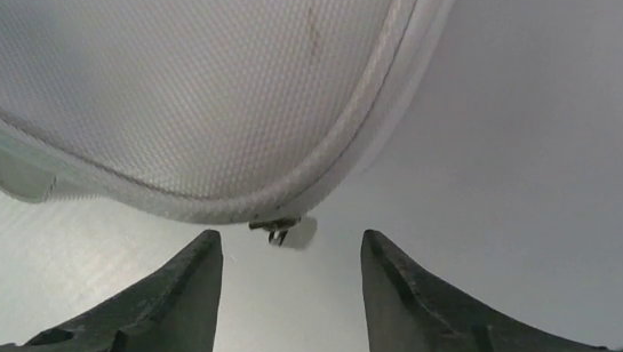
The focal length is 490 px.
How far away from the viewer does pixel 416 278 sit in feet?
0.339

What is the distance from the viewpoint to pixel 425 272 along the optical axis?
0.108 m

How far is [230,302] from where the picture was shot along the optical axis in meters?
0.200

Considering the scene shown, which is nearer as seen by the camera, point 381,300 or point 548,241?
point 381,300

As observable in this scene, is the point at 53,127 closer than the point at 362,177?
Yes

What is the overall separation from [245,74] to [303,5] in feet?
0.065

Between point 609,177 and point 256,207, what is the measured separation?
14.6cm

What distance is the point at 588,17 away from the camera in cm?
19.1

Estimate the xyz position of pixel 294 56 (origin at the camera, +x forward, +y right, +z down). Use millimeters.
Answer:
(107, -4, -26)

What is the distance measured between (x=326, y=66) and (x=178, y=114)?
0.114 feet

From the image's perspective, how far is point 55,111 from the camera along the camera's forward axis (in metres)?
0.116

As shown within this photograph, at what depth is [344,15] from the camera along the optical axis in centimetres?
10.7

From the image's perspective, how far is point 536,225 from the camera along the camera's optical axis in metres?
0.188

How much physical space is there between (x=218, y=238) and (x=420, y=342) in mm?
76

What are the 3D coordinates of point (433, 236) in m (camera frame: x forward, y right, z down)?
(0.192, 0.047, 0.023)

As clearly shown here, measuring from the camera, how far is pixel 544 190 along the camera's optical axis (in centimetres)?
18.8

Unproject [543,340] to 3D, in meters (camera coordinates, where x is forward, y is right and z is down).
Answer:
(0.073, 0.034, 0.024)

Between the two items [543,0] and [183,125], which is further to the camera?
[543,0]

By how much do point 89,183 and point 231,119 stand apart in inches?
1.54

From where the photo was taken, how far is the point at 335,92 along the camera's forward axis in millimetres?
107

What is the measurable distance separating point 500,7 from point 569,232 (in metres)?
0.091
